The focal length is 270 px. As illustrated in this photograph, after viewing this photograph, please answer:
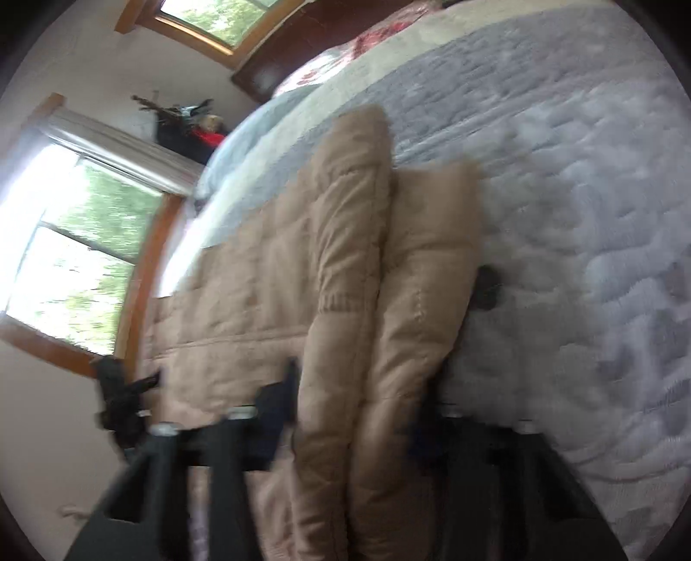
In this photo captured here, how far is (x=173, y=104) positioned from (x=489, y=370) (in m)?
2.926

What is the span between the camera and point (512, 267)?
0.096m

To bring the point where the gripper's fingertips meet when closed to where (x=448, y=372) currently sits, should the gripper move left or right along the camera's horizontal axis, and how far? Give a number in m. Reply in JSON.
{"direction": "right", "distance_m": 0.043}

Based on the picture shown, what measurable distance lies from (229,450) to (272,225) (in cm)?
15.4

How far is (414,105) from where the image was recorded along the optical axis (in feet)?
0.554

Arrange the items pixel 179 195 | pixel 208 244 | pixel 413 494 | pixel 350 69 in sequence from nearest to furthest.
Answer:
pixel 413 494, pixel 350 69, pixel 208 244, pixel 179 195

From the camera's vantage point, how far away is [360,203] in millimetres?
102

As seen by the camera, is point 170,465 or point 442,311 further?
point 442,311

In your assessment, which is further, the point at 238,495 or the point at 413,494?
the point at 413,494

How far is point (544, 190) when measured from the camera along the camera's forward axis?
9.1cm

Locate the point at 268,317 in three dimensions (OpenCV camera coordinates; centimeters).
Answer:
(-4.8, 1.4, 16.0)

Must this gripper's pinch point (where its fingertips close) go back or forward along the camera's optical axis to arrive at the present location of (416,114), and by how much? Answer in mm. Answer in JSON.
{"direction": "forward", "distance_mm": 36}

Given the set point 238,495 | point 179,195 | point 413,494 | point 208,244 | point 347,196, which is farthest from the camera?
point 179,195

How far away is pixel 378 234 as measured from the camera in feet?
0.327

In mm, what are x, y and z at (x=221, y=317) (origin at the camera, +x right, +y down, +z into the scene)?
(-103, 19, 204)

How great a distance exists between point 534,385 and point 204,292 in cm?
28.1

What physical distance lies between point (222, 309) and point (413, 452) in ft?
0.613

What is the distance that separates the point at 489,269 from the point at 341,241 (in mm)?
65

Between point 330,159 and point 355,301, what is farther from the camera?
point 330,159

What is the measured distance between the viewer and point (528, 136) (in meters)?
0.099

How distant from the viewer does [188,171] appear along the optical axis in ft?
5.391

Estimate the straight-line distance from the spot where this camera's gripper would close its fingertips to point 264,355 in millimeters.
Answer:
56

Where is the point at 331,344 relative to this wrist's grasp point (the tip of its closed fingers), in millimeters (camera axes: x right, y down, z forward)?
(-6, -19, -37)

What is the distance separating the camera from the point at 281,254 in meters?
0.162

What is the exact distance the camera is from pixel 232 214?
15.56 inches

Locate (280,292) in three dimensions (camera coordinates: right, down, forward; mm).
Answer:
(-39, -1, 157)

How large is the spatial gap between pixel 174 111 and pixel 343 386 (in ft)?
8.423
